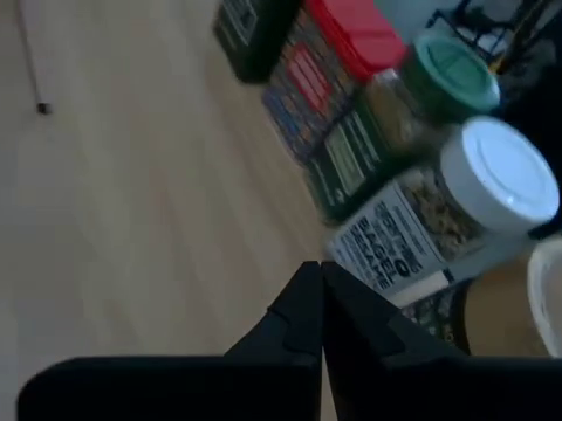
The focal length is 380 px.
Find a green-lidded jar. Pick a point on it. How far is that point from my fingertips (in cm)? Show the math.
Where the fingertips would meet: at (321, 277), depth ≈ 10.9 cm
Green-lidded jar: at (418, 99), depth ≈ 16.1 cm
Forward = object depth - fingertip depth = 16.1 - 10.9 = 5.2 cm
Right of the fingertips ≈ 4.6 cm
Down from the fingertips ≈ -6.6 cm
Straight-line distance = √(forward² + right² + down²) = √(5.2² + 4.6² + (-6.6)²) = 9.6 cm
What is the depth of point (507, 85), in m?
2.081
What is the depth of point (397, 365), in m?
0.053
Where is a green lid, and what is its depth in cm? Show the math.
Location: (458, 70)
Edges: (421, 35), (494, 108)
Apparent size = √((494 - 421)² + (108 - 35)²) = 103 px
True size ≈ 4.4 cm
Depth = focal length × true size / apparent size = 380 × 4.4 / 103 = 16.2 cm
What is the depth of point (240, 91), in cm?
25.9
